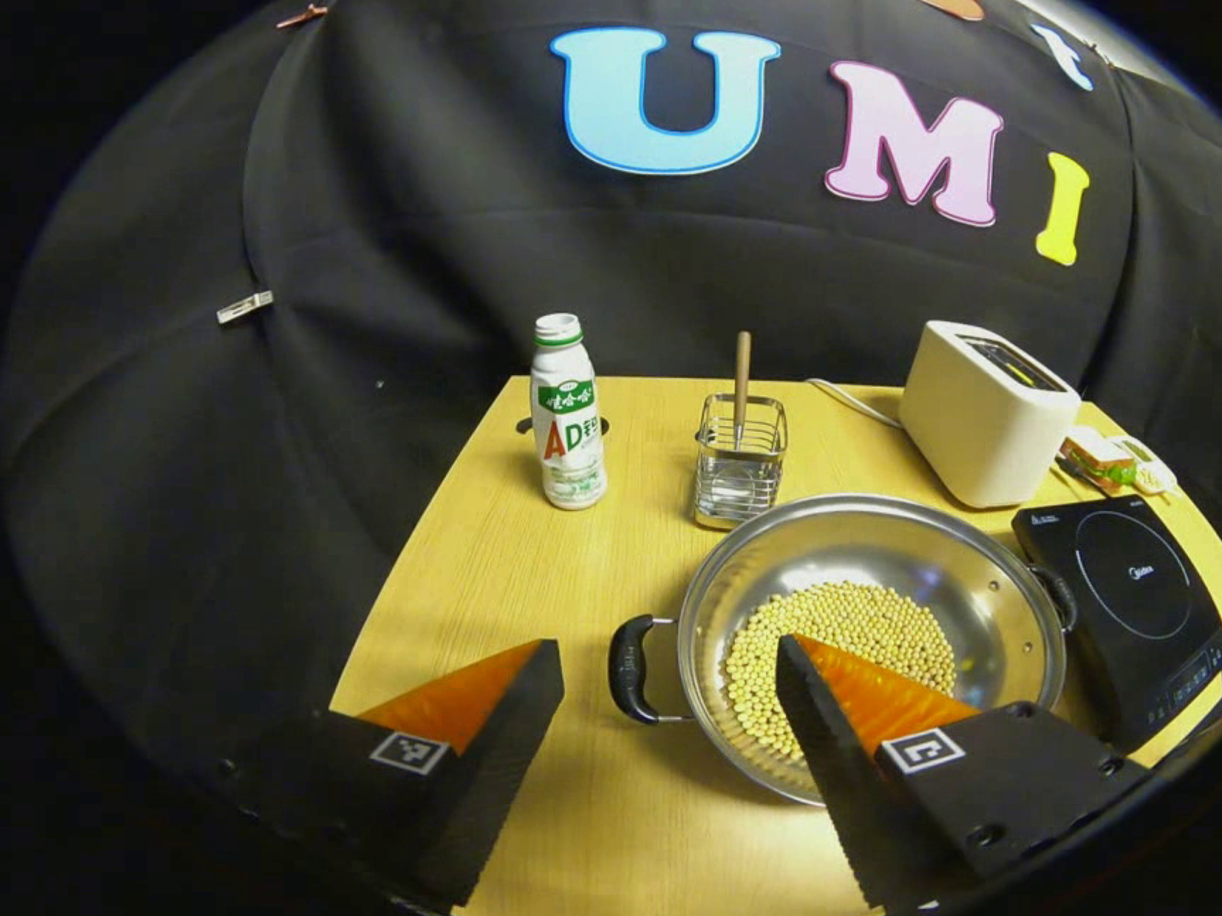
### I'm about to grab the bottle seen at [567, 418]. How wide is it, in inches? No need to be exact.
2 in

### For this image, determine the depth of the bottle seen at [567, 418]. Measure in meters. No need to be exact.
0.36 m

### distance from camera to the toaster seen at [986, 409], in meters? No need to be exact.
0.39 m

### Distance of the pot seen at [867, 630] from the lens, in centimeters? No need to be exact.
29 cm

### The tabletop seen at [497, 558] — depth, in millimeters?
358 mm

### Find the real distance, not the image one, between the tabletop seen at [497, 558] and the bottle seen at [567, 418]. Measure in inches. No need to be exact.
6 in

